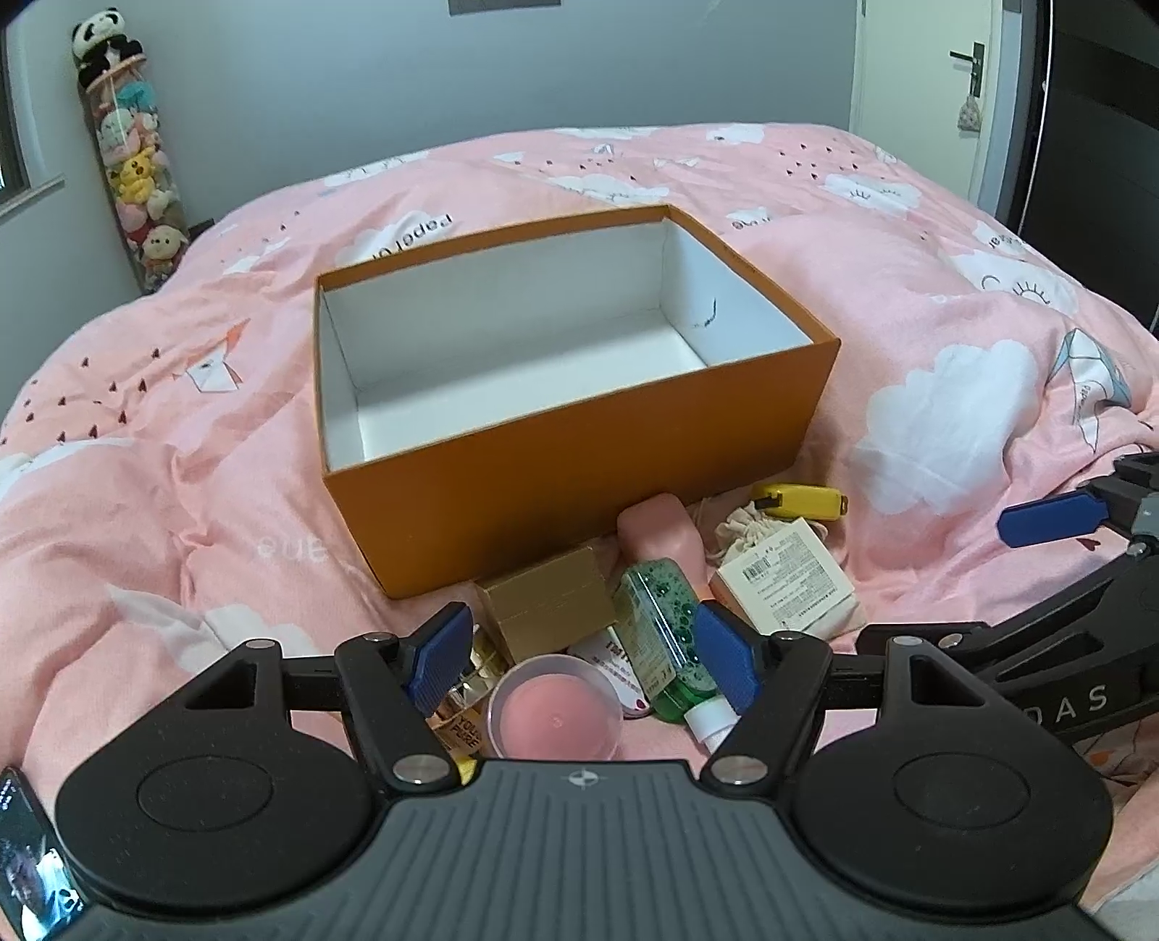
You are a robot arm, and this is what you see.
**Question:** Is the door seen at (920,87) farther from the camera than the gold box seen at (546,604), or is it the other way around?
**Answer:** The door is further.

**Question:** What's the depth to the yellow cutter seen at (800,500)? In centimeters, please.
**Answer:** The yellow cutter seen at (800,500) sits about 31.7cm away.

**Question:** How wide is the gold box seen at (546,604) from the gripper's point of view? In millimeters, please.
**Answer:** I'd estimate 60mm.

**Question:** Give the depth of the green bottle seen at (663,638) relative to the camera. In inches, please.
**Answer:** It's 10.0in away.

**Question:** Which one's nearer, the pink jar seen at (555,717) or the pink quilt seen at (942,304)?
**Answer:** The pink jar is the nearer one.

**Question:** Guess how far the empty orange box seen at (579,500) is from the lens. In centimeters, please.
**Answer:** Approximately 30.4cm.

